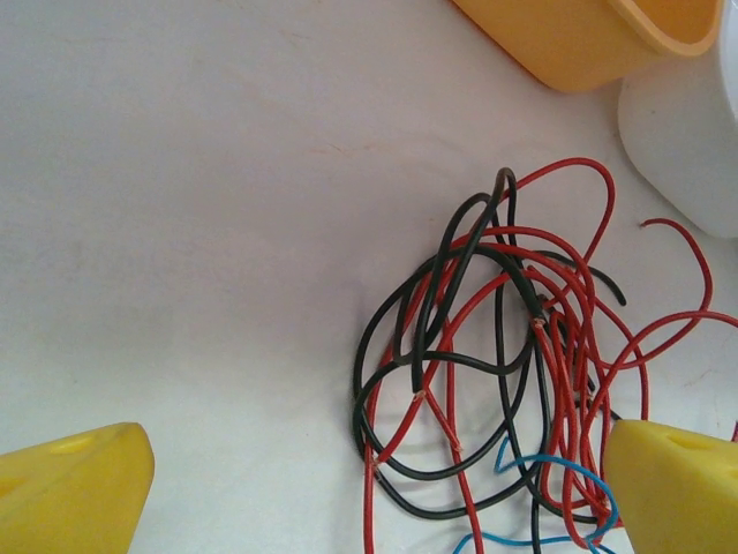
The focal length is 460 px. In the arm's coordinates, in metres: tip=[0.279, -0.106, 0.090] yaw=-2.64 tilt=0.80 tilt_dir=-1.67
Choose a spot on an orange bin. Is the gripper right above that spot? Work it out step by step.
Orange bin: pixel (578, 45)
Spot straight below the gripper: (268, 411)
Offset right in the picture ≈ 0.129 m
Offset up in the picture ≈ 0.160 m
Picture right, in the arm's axes = (cos(yaw), sin(yaw)) = (cos(-2.64), sin(-2.64)) = (-0.877, -0.481)
Picture up, in the arm's axes = (-sin(yaw), cos(yaw)) = (0.481, -0.877)
Move = offset right * picture right + offset up * picture up = 0.129 * (-0.877, -0.481) + 0.160 * (0.481, -0.877) = (-0.036, -0.202) m
New position = tip + move = (0.279, -0.106) + (-0.036, -0.202) = (0.243, -0.308) m
Length of the move = sqrt((-0.036)^2 + (-0.202)^2) = 0.205 m
Lined up (within 0.02 m)? 0.205 >= 0.02, so no
